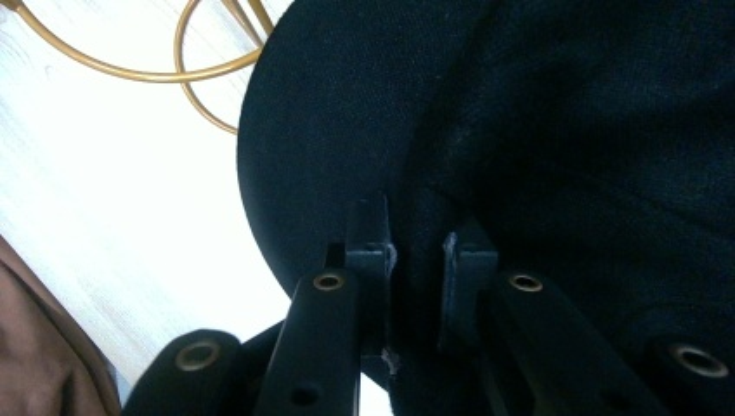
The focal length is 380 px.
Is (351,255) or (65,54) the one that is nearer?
(351,255)

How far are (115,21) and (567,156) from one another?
39.1cm

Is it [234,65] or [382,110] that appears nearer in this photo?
[382,110]

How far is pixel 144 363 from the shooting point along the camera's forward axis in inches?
13.35

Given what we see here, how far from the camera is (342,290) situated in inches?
2.86

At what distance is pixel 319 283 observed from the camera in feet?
0.251

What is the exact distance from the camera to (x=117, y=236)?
1.108ft

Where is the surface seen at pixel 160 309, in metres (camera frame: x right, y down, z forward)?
(-0.187, 0.091, 0.339)

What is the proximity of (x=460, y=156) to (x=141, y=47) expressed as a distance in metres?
0.355

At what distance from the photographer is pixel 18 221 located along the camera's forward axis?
1.099ft

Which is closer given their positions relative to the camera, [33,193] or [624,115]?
[624,115]

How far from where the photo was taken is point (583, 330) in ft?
0.198

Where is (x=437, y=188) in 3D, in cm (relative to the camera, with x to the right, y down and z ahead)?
(1.8, -0.5, 9.6)

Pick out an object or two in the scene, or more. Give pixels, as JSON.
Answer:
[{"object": "black cap", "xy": [538, 130]}, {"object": "gold wire stand", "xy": [177, 52]}]

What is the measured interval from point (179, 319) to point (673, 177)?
0.364m

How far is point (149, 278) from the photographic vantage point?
339 mm

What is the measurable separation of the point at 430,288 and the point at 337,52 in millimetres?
83

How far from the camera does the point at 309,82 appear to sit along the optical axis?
0.133 metres
